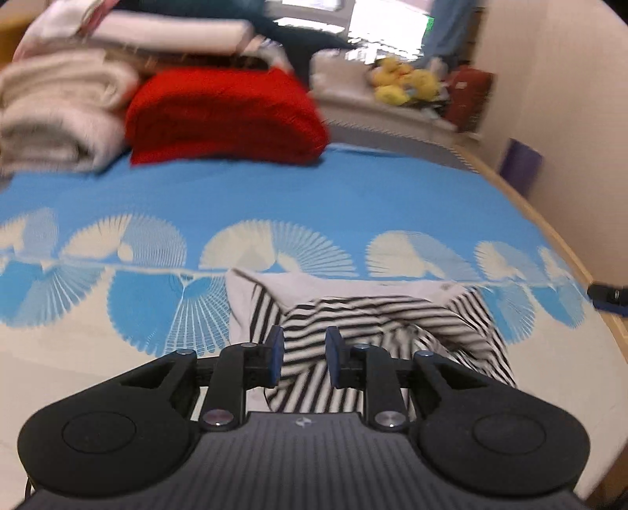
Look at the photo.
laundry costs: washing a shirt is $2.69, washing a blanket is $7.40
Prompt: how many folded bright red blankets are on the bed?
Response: there's one folded bright red blanket.

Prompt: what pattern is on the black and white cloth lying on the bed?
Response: black and white stripes

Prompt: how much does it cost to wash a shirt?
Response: washing a shirt costs $2.69.

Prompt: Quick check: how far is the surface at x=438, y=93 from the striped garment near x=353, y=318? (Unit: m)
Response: About 1.406 m.

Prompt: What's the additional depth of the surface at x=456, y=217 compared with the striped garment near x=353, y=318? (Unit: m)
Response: About 0.357 m.

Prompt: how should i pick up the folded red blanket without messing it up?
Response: support it from underneath, keep it level

